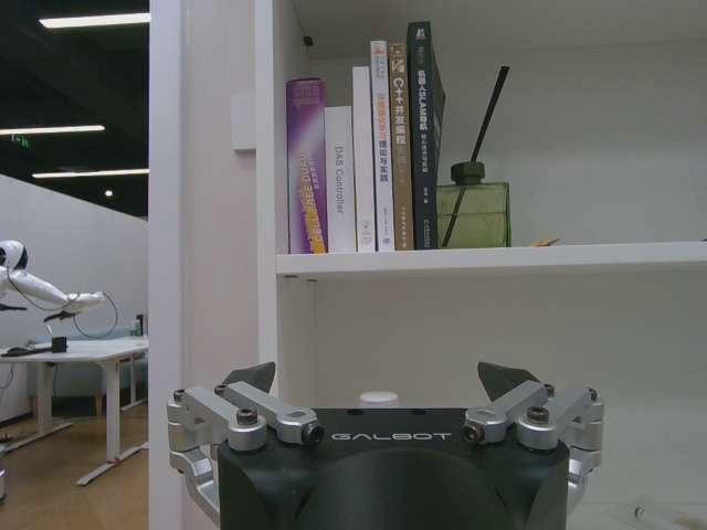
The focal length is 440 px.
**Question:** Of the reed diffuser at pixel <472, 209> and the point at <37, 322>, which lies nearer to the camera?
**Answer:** the reed diffuser at pixel <472, 209>

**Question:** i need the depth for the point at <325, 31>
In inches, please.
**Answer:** About 23.7 in.

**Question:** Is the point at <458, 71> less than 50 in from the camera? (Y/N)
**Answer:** Y.

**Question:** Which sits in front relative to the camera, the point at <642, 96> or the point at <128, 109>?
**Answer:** The closer one is the point at <642, 96>.

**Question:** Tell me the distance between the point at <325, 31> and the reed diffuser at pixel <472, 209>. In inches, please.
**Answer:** About 12.9 in apart.

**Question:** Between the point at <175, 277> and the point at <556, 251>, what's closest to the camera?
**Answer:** The point at <556, 251> is closest.

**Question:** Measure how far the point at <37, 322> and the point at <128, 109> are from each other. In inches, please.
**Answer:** Roughly 114.4 in in a straight line.

